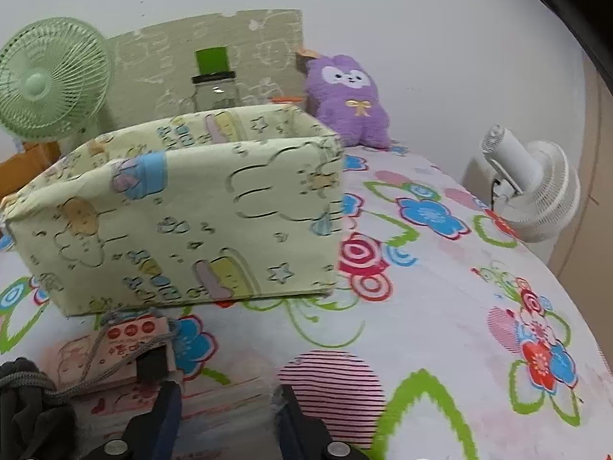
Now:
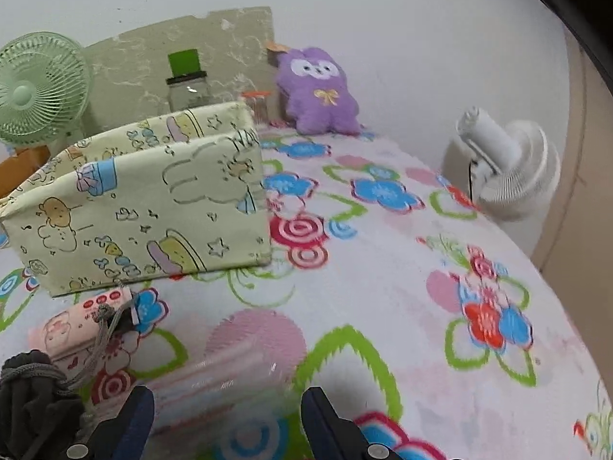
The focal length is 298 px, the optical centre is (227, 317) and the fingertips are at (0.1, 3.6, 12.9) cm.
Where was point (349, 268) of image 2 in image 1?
[415, 302]
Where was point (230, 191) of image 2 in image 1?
[307, 208]
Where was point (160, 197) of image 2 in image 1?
[219, 207]
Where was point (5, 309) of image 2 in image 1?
[9, 325]
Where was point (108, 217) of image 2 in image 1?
[149, 228]
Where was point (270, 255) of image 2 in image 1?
[335, 283]
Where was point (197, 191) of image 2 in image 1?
[267, 204]
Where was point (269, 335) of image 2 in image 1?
[341, 381]
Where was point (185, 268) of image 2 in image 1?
[236, 294]
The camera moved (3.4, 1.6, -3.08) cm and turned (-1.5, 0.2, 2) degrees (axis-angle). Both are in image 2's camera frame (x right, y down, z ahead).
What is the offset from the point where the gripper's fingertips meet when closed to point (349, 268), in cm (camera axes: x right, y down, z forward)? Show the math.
Same point in image 1: (415, 302)
Lens distortion: too large to triangulate
Depth by eye ≈ 19.3 cm
Right of the camera ≈ 8.5 cm
Down from the camera ≈ -3.4 cm
From the fingertips = (right, down, depth) − fingertips = (8.5, -3.4, 19.3) − (0.1, 3.6, 12.9) = (8.4, -7.0, 6.4) cm
Would closing now pinch that exact spot? no
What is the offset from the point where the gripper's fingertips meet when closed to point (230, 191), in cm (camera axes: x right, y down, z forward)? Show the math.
Same point in image 1: (307, 208)
Lens distortion: small
Without the rotation = (307, 208) rotated by (1.5, -0.2, -2) degrees = (303, 196)
Disparity in x = 303 − 230 = 73 px
Pixels from centre = 303 − 227 = 76 px
Depth = (focal length × move right − pixels from centre × move ahead) / disparity = (298 × 3.4 − 76 × (-3.08)) / 73 = (1013.2 − (-234.08)) / 73 = 1247.28 / 73 = 17.1 cm
Right of the camera ≈ 0.2 cm
Down from the camera ≈ -7.6 cm
From the fingertips = (right, down, depth) − fingertips = (0.2, -7.6, 17.1) − (0.1, 3.6, 12.9) = (0.1, -11.2, 4.2) cm
Would closing now pinch that exact spot? no
